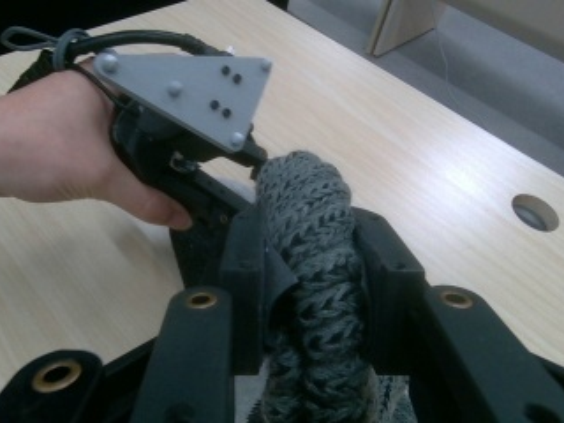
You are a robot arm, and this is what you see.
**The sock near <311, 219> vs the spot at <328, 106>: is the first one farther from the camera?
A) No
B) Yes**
A

